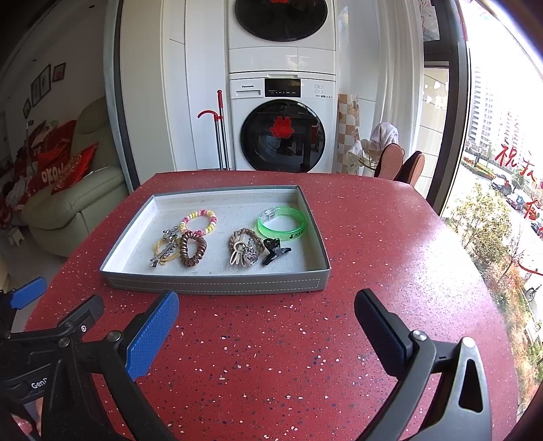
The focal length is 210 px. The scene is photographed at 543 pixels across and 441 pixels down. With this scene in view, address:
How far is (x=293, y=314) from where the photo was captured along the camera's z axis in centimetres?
20.9

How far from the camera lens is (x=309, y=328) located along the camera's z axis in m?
0.20

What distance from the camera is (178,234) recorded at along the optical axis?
313 millimetres

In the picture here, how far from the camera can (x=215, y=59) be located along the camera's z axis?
0.85 meters

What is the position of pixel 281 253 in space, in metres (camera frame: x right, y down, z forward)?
(0.020, 0.028, 0.264)

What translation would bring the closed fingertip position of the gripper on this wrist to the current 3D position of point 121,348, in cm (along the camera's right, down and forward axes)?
(-5.1, 0.4, -7.8)

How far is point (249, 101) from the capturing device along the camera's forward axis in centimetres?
99.3

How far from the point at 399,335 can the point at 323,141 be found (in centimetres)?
122.6

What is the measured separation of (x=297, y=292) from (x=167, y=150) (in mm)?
986

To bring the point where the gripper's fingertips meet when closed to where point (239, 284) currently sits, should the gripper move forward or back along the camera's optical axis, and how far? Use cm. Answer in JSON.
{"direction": "forward", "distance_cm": 8.7}

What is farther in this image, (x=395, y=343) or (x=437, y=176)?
(x=437, y=176)

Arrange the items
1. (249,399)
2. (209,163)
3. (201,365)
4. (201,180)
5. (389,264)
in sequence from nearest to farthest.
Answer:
(249,399) < (201,365) < (389,264) < (201,180) < (209,163)

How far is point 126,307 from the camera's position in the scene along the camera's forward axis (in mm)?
207

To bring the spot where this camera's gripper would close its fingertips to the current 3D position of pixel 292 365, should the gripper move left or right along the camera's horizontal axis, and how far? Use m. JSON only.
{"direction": "right", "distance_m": 0.023}

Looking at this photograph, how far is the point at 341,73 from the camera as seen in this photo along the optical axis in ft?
3.15

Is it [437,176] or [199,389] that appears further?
[437,176]

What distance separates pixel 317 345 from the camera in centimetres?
17.8

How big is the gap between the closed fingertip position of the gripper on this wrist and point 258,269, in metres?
0.13

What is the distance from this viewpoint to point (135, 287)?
0.725 feet

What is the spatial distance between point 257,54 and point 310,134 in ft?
1.83

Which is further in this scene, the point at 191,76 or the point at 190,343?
the point at 191,76

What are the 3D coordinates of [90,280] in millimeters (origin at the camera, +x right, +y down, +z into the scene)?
(-278, 77, 237)

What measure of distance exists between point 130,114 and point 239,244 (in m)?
1.02

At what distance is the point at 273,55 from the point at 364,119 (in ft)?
2.26

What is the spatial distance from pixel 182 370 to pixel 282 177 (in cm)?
44.2

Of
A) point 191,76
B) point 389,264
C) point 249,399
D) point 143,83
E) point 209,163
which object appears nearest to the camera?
point 249,399

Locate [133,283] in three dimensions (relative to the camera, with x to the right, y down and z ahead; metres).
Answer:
(-0.165, 0.064, 0.216)
